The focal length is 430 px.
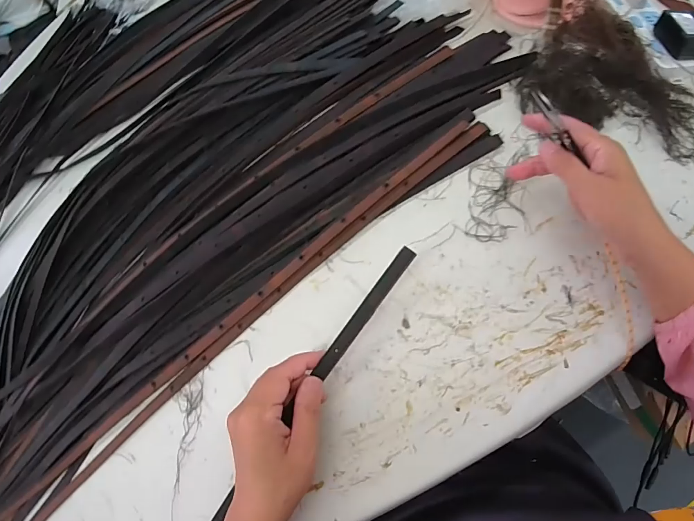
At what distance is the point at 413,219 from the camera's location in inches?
14.95

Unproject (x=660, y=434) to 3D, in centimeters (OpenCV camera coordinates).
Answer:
(44.4, 23.2, 44.2)

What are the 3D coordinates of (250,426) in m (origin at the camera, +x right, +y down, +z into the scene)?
(-0.070, 0.114, 0.277)

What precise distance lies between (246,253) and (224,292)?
42 mm

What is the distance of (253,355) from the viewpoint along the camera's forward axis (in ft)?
1.221

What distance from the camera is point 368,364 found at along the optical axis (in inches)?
13.61

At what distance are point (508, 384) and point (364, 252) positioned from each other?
0.169m

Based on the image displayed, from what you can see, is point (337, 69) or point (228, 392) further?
point (337, 69)

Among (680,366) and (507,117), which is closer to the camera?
(680,366)

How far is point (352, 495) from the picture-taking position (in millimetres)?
311

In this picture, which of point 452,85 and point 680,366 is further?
point 452,85

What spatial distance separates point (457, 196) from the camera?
0.376m

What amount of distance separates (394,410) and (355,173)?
21.4 cm

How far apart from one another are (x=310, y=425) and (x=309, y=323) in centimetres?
9.5

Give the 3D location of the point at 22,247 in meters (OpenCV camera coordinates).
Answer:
(-0.507, -0.042, 0.522)

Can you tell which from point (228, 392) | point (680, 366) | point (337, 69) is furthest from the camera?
point (337, 69)

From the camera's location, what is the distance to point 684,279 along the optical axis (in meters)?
0.244

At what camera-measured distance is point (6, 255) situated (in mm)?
530

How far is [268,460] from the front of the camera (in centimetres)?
27.1

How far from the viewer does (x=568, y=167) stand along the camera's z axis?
11.34 inches

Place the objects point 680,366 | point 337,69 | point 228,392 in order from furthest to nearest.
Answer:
point 337,69, point 228,392, point 680,366

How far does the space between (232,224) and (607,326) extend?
0.354m

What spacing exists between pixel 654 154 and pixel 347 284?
13.42 inches
